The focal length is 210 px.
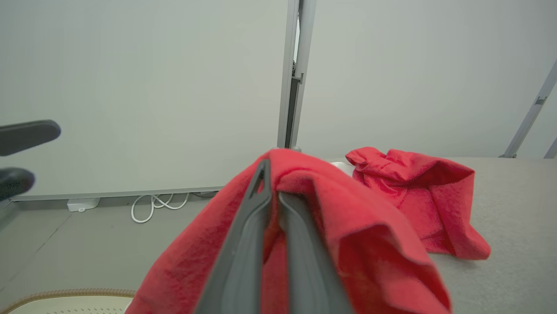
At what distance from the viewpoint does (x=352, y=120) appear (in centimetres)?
77.2

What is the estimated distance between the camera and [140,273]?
0.575 meters

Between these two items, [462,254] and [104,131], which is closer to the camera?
[462,254]

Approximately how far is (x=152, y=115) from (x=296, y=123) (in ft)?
1.505

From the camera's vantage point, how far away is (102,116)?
0.619 m

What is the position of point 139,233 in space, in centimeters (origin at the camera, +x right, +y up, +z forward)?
(-45.4, -25.4, 69.4)

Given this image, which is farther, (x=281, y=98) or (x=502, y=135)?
(x=502, y=135)

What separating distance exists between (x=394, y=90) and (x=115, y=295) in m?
0.936

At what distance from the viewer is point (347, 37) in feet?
2.068

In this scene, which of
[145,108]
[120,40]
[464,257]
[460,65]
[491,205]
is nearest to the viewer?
[464,257]

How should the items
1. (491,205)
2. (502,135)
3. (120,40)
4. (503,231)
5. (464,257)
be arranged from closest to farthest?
1. (464,257)
2. (503,231)
3. (491,205)
4. (120,40)
5. (502,135)

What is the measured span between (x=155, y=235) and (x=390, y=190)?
72.1 cm

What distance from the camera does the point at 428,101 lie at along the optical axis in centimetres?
77.1

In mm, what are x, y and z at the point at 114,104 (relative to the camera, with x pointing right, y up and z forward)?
(-474, 153, 609)

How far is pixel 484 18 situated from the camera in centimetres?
64.2

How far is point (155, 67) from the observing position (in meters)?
0.584

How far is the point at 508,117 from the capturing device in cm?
85.8

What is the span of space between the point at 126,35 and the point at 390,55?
0.768 m

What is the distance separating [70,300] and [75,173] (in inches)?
18.39

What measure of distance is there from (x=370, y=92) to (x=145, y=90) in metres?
0.710

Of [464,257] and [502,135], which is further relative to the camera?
[502,135]

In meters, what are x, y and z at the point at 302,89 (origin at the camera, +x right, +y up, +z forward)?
(0.083, 0.217, 0.687)

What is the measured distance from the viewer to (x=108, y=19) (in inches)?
20.16
